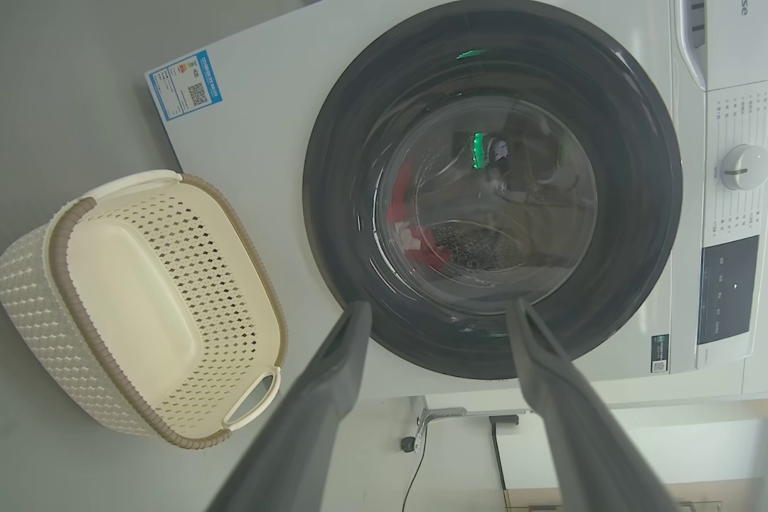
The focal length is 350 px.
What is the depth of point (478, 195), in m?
0.497
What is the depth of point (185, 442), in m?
0.310
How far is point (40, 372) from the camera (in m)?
0.318
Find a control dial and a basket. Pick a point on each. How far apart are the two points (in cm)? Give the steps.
Control dial: pixel (749, 158), depth ≈ 37.0 cm
Basket: pixel (136, 292), depth ≈ 42.2 cm
Difference across the image ≈ 72.5 cm
Depth difference = 42.2 - 37.0 = 5.2 cm
Total distance = √(difference across the image² + depth difference²) = √(72.5² + 5.2²) = 72.7 cm
